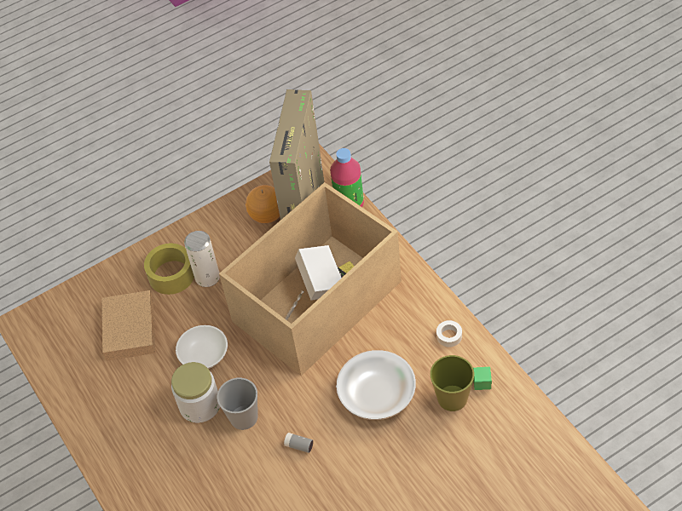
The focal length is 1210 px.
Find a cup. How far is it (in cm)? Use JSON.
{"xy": [239, 402], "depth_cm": 236.2}
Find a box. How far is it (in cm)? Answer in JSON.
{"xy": [128, 325], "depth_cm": 247.4}
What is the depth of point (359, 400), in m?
2.357
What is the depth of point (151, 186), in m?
3.951
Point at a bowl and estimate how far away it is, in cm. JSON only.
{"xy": [376, 385], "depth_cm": 237.5}
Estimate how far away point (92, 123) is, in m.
4.144
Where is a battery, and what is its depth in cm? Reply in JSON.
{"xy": [298, 442], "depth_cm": 229.0}
